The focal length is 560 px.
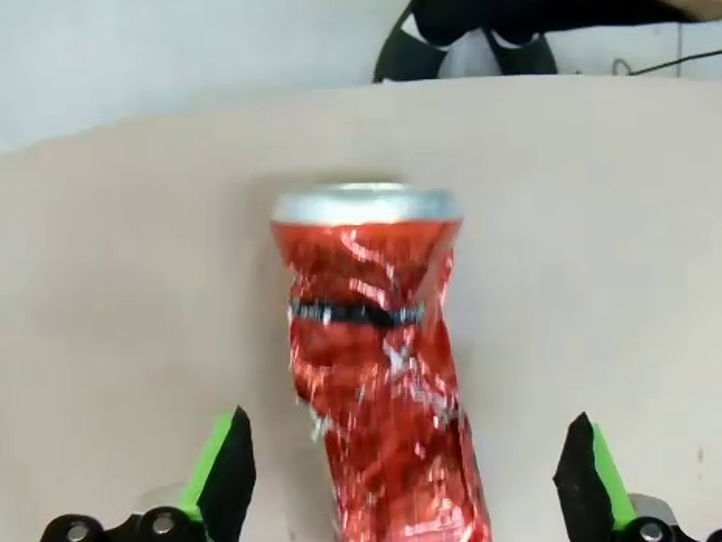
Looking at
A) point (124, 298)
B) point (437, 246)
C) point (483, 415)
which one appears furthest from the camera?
point (483, 415)

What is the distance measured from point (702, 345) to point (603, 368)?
0.185 ft

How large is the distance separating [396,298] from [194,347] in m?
0.07

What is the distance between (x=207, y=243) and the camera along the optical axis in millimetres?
167

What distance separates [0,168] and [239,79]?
2.951ft

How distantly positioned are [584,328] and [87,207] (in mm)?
176

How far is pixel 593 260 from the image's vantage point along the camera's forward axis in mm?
195

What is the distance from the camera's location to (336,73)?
1020 millimetres

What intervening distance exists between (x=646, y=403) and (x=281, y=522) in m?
0.15

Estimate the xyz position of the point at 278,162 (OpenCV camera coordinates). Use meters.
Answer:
(-0.025, -0.033, 0.168)

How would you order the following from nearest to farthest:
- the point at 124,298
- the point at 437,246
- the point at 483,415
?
the point at 437,246, the point at 124,298, the point at 483,415

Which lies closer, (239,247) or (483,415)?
(239,247)

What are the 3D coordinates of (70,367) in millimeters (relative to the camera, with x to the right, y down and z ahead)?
(-93, 30, 163)

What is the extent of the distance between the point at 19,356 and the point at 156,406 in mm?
49

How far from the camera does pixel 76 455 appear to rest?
6.56 inches

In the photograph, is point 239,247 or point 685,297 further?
point 685,297

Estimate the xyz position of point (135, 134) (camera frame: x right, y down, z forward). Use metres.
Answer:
(-0.068, -0.042, 0.158)

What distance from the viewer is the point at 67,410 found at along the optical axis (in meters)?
0.16

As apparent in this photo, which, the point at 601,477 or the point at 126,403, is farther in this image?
the point at 126,403

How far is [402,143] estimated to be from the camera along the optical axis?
0.573 feet

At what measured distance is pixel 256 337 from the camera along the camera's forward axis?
174 millimetres

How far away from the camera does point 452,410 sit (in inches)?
5.82

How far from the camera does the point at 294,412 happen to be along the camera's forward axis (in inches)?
7.07
